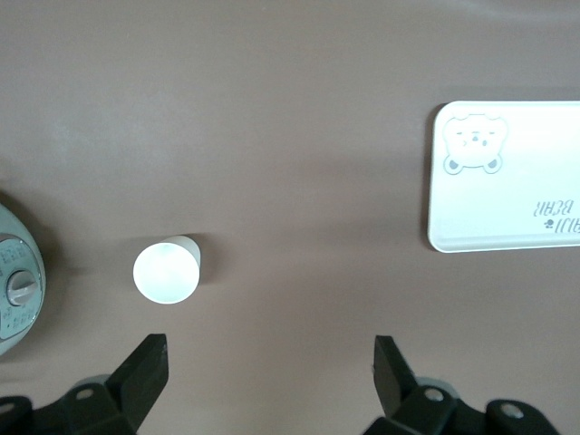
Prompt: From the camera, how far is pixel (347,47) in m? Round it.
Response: 0.47 m.

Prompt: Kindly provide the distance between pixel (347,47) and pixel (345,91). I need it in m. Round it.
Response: 0.06 m.

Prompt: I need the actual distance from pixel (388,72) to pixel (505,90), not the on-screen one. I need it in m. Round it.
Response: 0.18 m.

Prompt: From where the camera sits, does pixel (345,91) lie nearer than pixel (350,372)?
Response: Yes.

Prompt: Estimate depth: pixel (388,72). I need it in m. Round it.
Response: 0.49 m.

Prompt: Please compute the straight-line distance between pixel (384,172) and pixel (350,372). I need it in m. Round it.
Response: 0.33 m.

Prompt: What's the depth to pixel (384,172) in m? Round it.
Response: 0.51 m.

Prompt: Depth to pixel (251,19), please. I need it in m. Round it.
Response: 0.45 m.

